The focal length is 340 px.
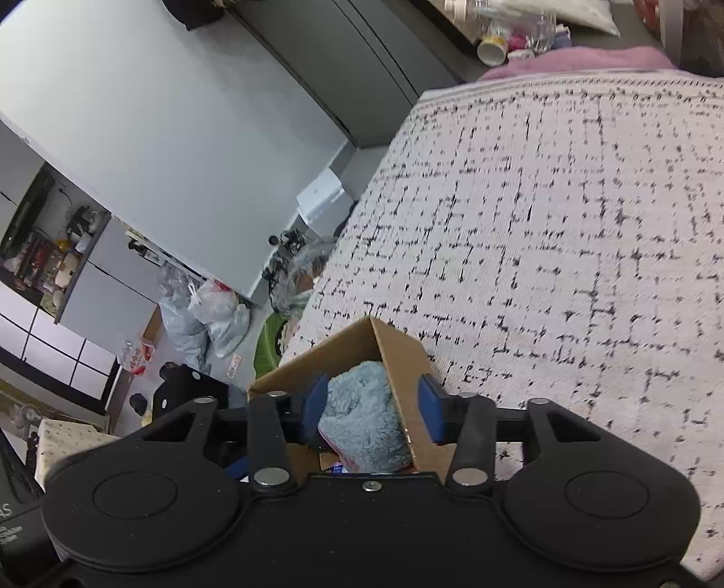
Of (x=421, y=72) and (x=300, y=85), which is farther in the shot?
(x=300, y=85)

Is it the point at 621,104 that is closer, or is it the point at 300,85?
the point at 621,104

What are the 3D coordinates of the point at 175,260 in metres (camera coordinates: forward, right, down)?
(1.319, -0.873, -0.168)

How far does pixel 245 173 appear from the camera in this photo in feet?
4.09

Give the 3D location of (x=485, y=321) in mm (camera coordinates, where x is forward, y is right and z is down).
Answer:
(299, 105, 21)

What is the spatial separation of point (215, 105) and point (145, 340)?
5.479ft

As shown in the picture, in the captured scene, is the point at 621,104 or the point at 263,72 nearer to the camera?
the point at 621,104

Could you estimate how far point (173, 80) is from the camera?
0.92 m

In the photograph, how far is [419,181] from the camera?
43.7 centimetres

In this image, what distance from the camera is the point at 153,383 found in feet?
5.80

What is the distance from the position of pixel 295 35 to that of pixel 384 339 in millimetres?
1374

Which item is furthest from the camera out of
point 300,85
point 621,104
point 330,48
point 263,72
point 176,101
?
point 300,85

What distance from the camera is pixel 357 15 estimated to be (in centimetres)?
85.7

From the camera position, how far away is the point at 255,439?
2.69 inches

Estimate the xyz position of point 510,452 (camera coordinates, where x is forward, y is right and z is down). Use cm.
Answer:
(23.0, 10.9, 12.1)

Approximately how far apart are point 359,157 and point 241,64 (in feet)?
2.40

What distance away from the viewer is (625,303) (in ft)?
0.72

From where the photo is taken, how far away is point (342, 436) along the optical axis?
0.727 feet

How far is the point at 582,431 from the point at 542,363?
204mm

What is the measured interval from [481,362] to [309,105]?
1.49 meters

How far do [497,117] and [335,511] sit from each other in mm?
491

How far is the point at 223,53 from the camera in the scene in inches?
39.90

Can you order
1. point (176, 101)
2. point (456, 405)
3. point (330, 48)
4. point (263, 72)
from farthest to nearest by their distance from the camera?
point (263, 72) → point (330, 48) → point (176, 101) → point (456, 405)
